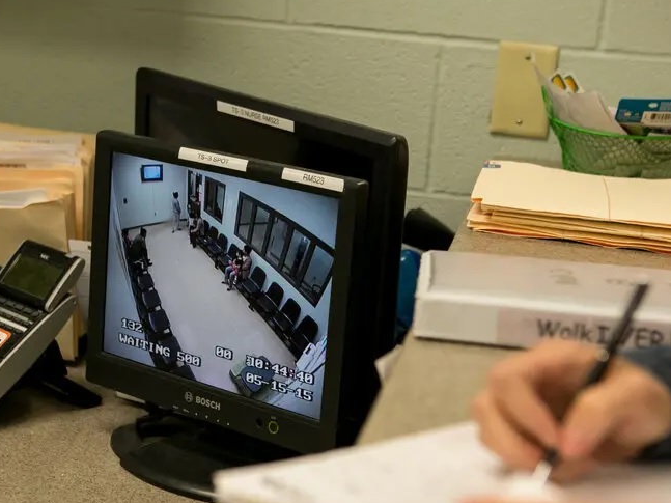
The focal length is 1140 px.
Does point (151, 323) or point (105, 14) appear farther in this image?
point (105, 14)

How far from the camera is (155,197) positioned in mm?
1407

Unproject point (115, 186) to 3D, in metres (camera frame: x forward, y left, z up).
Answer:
(1.44, 0.28, 0.08)

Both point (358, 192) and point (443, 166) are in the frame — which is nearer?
point (358, 192)

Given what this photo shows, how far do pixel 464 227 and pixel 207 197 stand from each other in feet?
1.00

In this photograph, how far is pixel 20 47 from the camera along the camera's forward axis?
1993 millimetres

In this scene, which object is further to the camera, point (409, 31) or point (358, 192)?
point (409, 31)

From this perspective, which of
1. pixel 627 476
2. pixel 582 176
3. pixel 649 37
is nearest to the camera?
pixel 627 476

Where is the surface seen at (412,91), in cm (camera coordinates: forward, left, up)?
(189, -12, 26)

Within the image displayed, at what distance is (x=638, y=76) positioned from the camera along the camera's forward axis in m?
1.83

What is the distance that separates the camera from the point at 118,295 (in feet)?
4.79

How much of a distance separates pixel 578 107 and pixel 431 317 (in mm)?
703

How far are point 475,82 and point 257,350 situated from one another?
721 mm

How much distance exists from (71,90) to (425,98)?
623mm

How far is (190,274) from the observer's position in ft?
4.54

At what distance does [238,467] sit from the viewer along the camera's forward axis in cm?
139

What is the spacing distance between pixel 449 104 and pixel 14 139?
71cm

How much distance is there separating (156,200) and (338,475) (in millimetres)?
810

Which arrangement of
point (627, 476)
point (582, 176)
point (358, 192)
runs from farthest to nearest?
point (582, 176), point (358, 192), point (627, 476)

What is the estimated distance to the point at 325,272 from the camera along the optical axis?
1.27m

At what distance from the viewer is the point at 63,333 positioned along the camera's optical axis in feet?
5.62

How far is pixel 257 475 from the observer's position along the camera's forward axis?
644 mm

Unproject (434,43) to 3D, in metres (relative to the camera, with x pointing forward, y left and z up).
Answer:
(1.86, -0.16, 0.33)
